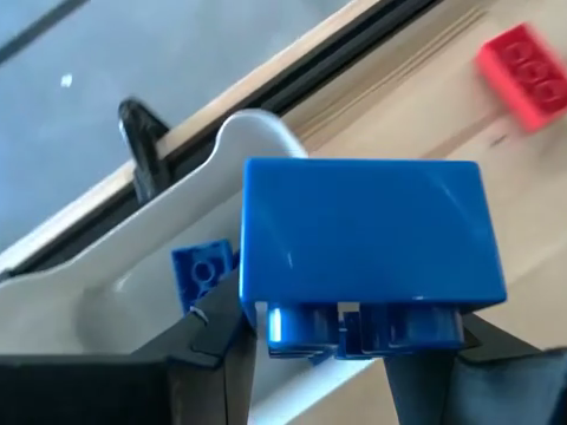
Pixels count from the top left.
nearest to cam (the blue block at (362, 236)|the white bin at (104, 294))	The blue block.
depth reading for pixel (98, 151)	52.6 inches.
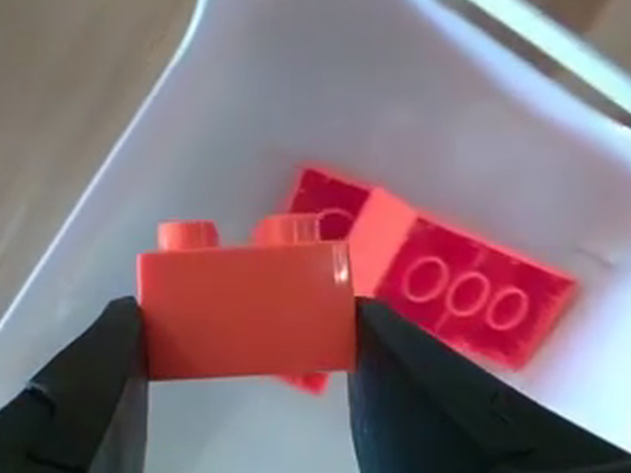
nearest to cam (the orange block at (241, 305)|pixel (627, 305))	The orange block at (241, 305).
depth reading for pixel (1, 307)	9.5 inches.
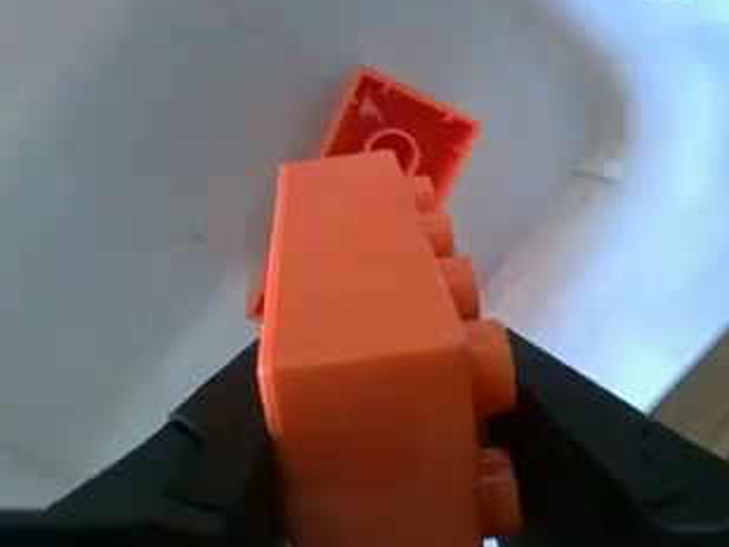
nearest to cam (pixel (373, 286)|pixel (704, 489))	Pixel (704, 489).
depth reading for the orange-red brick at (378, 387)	3.0 inches.
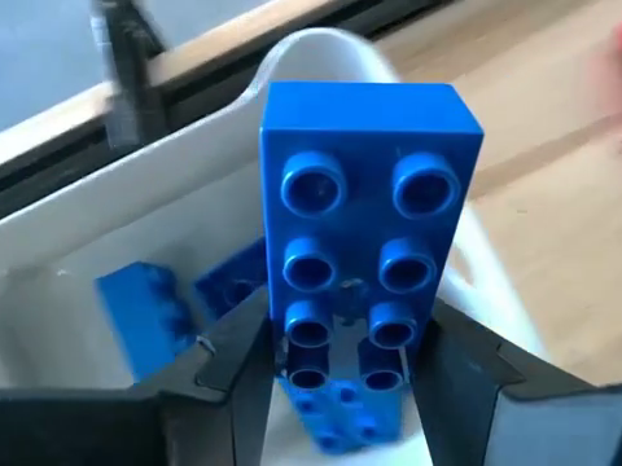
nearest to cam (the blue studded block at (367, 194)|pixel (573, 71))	The blue studded block at (367, 194).
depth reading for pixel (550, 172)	8.3 inches.
